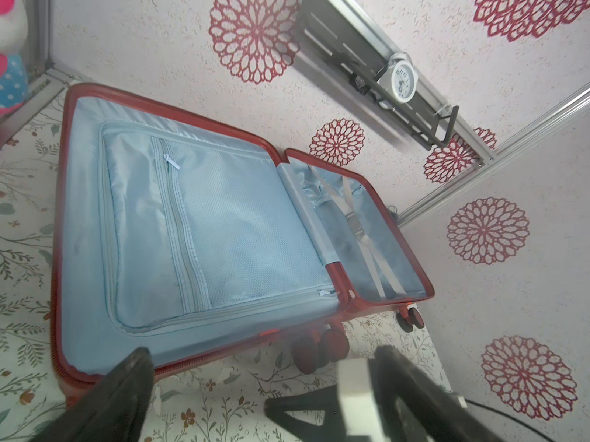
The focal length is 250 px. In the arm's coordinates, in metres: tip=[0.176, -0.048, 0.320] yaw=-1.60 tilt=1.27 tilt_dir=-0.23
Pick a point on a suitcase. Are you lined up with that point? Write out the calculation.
Suitcase: at (225, 244)
Where the gripper would land if lowered straight down: (153, 415)
Offset right in the image ≈ 0.045 m
Offset up in the image ≈ 0.194 m
Image right, in the arm's axes = (cos(yaw), sin(yaw)) = (cos(-1.60), sin(-1.60)) = (-0.029, -1.000)
Image up, in the arm's axes = (-sin(yaw), cos(yaw)) = (1.000, -0.029)
Move = offset right × image right + offset up × image up = 0.045 × (-0.029, -1.000) + 0.194 × (1.000, -0.029) = (0.193, -0.051) m
Target = tip + move = (0.176, -0.048) + (0.193, -0.051) = (0.369, -0.099) m
Length of the move = √(0.193² + (-0.051)²) = 0.200 m
Lined up (within 0.02 m)? 0.200 ≥ 0.02, so no
